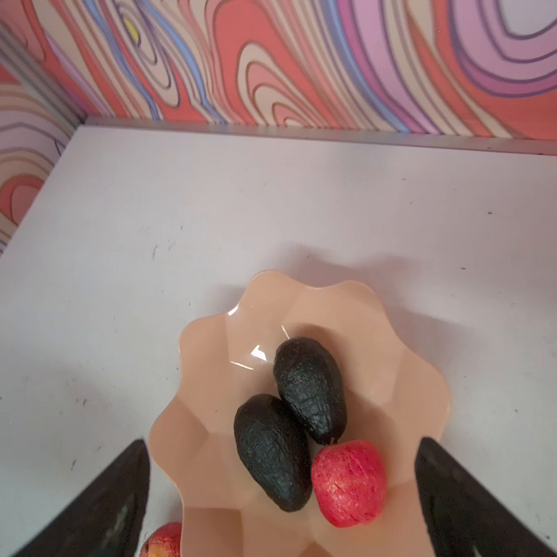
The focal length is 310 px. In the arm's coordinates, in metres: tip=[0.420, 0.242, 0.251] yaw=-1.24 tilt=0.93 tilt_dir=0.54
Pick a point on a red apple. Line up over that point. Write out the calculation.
Red apple: at (349, 480)
Going straight down, the gripper lands at: (340, 440)
Error right in the picture ≈ 0.007 m
Error up in the picture ≈ -0.026 m
Picture right, in the arm's axes = (cos(yaw), sin(yaw)) = (cos(-1.24), sin(-1.24)) = (0.325, -0.946)
Picture up, in the arm's axes = (-sin(yaw), cos(yaw)) = (0.946, 0.325)
Move = error right × picture right + error up × picture up = 0.007 × (0.325, -0.946) + (-0.026) × (0.946, 0.325) = (-0.022, -0.015) m
Target = tip + move = (0.420, 0.242) + (-0.022, -0.015) = (0.398, 0.227) m
Distance to move = √((-0.022)² + (-0.015)²) = 0.027 m
Already lined up (within 0.02 m)? 0.027 ≥ 0.02, so no
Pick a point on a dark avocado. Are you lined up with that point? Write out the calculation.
Dark avocado: at (306, 368)
Going straight down, the gripper lands at: (340, 440)
Error right in the picture ≈ -0.024 m
Error up in the picture ≈ 0.055 m
Picture right, in the arm's axes = (cos(yaw), sin(yaw)) = (cos(-1.24), sin(-1.24)) = (0.325, -0.946)
Picture up, in the arm's axes = (-sin(yaw), cos(yaw)) = (0.946, 0.325)
Move = error right × picture right + error up × picture up = -0.024 × (0.325, -0.946) + 0.055 × (0.946, 0.325) = (0.044, 0.041) m
Target = tip + move = (0.420, 0.242) + (0.044, 0.041) = (0.464, 0.283) m
Distance to move = √(0.044² + 0.041²) = 0.060 m
Lined up (within 0.02 m)? 0.060 ≥ 0.02, so no
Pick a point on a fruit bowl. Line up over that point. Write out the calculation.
Fruit bowl: at (395, 387)
Going straight down, the gripper lands at: (340, 440)
Error right in the picture ≈ 0.051 m
Error up in the picture ≈ 0.038 m
Picture right, in the arm's axes = (cos(yaw), sin(yaw)) = (cos(-1.24), sin(-1.24)) = (0.325, -0.946)
Picture up, in the arm's axes = (-sin(yaw), cos(yaw)) = (0.946, 0.325)
Move = error right × picture right + error up × picture up = 0.051 × (0.325, -0.946) + 0.038 × (0.946, 0.325) = (0.053, -0.036) m
Target = tip + move = (0.420, 0.242) + (0.053, -0.036) = (0.473, 0.206) m
Distance to move = √(0.053² + (-0.036)²) = 0.064 m
Already lined up (within 0.02 m)? 0.064 ≥ 0.02, so no
